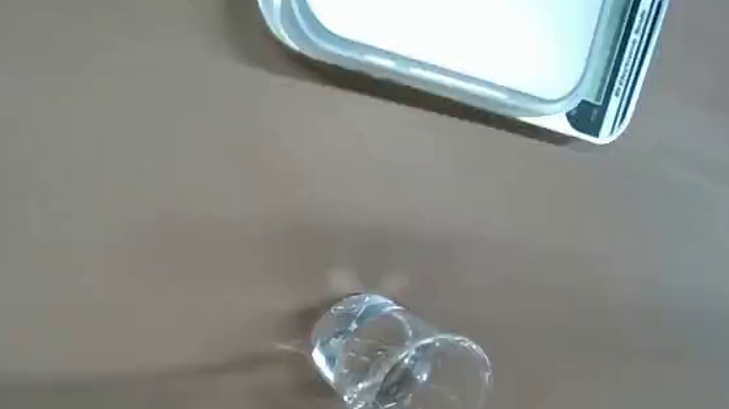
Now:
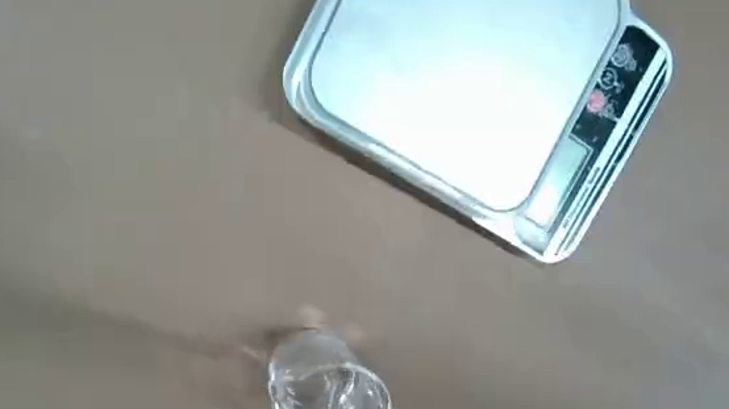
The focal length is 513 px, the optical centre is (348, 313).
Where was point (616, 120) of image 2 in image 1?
out of view
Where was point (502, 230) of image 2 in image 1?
[553, 122]
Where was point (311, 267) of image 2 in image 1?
[347, 233]
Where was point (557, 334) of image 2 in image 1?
[615, 218]
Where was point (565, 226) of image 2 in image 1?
[617, 95]
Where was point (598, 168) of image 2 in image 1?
[643, 11]
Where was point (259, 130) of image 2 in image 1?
[242, 83]
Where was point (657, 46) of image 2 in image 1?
out of view
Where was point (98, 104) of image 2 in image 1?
[23, 111]
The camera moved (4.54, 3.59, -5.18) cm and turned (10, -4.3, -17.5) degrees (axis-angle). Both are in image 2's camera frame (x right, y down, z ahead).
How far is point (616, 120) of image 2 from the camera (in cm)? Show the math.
Match in image 1: out of view, so can't triangulate
Estimated depth ~ 30.2 cm
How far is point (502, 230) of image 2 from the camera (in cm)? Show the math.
Match in image 1: (553, 122)
Lens distortion: small
Corrected for the turn = (553, 122) rotated by (-10, 4.3, 17.5) degrees = (625, 287)
Parallax in x = 625 - 502 = 123 px
Pixels from centre = 625 - 348 = 277 px
Depth = (focal length * move right - pixels from centre * move ahead) / parallax = (513 * 4.54 - 277 * (-5.18)) / 123 = (2329.02 - (-1434.86)) / 123 = 3763.88 / 123 = 30.6 cm
